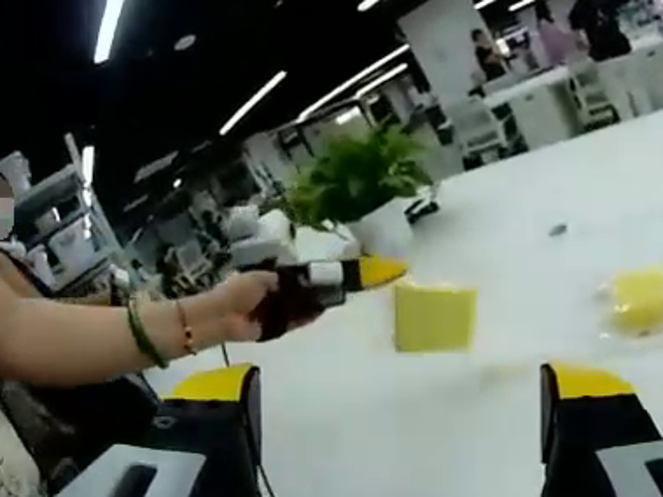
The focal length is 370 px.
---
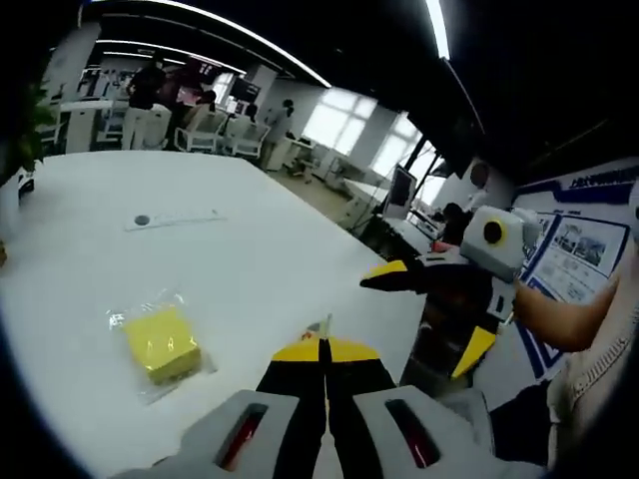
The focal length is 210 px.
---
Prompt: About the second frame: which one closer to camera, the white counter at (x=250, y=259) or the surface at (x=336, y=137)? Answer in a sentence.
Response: The nearer to the camera, of the white counter at (x=250, y=259) and the surface at (x=336, y=137), is the white counter at (x=250, y=259).

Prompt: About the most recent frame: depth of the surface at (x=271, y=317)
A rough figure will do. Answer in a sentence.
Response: The camera is separated from the surface at (x=271, y=317) by 0.3 m.

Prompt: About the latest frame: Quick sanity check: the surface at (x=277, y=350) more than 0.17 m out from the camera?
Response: yes

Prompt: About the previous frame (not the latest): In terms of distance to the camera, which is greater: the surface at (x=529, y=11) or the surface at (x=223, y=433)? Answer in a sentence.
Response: Of the surface at (x=529, y=11) and the surface at (x=223, y=433), the camera is farther from the surface at (x=529, y=11).

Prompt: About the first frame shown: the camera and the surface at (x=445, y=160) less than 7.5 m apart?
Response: yes

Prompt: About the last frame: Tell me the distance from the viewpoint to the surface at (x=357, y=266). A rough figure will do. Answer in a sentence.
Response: The surface at (x=357, y=266) is at a depth of 0.7 m.

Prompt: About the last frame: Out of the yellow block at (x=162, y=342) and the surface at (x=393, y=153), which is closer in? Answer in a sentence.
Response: From the camera's viewpoint, the closer of the yellow block at (x=162, y=342) and the surface at (x=393, y=153) is the yellow block at (x=162, y=342).

